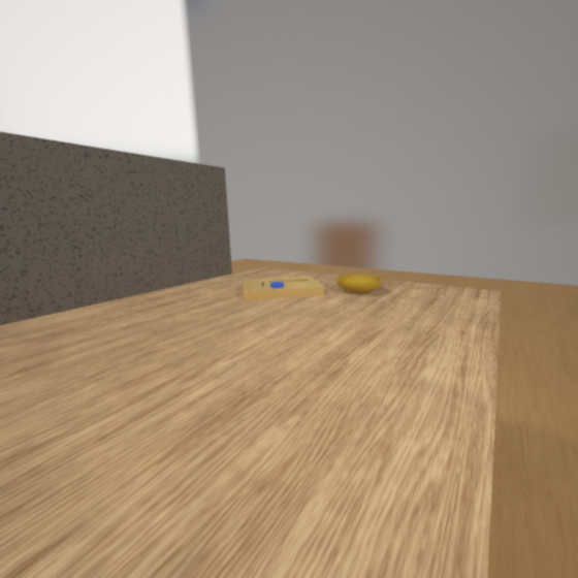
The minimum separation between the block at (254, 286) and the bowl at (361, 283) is 1.7 inches.
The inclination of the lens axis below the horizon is 14°.
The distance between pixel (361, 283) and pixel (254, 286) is 10.8 inches.
